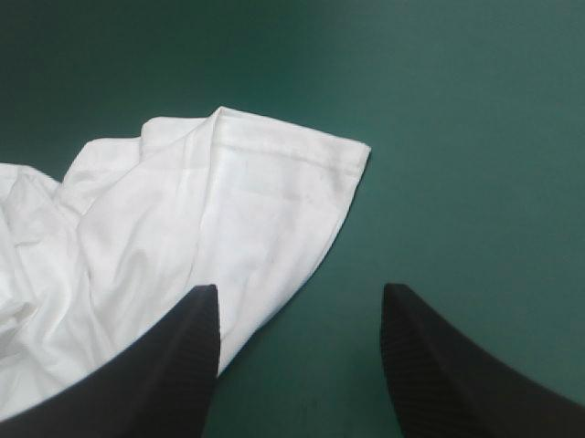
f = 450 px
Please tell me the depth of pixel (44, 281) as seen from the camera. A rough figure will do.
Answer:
Approximately 31 centimetres.
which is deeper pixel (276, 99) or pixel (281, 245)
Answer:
Pixel (276, 99).
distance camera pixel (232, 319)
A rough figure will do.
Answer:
Approximately 28 centimetres.
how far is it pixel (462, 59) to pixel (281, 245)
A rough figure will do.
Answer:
Approximately 18 centimetres.
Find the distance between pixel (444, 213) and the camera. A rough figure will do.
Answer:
Approximately 28 centimetres.
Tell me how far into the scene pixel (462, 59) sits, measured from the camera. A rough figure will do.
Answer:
Approximately 31 centimetres.
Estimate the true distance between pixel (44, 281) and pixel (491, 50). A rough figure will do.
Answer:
Approximately 34 centimetres.
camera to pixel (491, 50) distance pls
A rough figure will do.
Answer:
Approximately 31 centimetres.
